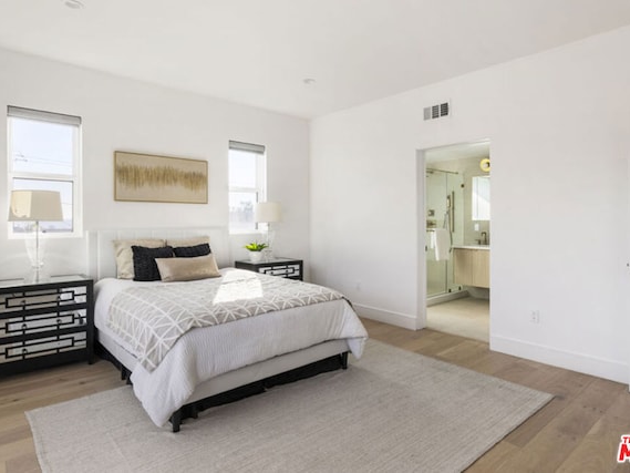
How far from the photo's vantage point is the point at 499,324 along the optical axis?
384cm

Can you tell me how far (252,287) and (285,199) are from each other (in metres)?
2.43

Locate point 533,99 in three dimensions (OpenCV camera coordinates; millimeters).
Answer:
(1968, -1238, 3554)

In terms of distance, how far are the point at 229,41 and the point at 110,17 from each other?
0.89 m

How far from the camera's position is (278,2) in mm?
2734

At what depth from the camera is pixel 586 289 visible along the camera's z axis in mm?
3283

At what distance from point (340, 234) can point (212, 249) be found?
176 cm

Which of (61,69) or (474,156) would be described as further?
(474,156)

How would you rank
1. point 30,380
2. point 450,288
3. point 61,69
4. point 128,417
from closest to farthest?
1. point 128,417
2. point 30,380
3. point 61,69
4. point 450,288

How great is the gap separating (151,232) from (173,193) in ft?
1.68

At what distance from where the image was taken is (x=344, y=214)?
5.40m

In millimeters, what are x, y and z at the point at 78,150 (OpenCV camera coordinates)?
(-2377, -866, 3971)

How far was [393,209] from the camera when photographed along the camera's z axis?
4.78 metres

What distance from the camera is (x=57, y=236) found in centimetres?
383

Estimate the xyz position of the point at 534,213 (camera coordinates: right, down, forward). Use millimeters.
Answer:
(1994, -211, 3581)

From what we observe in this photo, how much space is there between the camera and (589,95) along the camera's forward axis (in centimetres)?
323

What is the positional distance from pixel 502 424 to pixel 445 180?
462cm

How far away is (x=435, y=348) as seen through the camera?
3946 mm

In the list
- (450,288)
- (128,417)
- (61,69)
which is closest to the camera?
(128,417)

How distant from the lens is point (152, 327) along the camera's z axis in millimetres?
2518

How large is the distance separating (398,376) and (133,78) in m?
3.95

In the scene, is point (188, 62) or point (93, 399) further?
point (188, 62)

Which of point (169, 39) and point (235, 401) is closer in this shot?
point (235, 401)
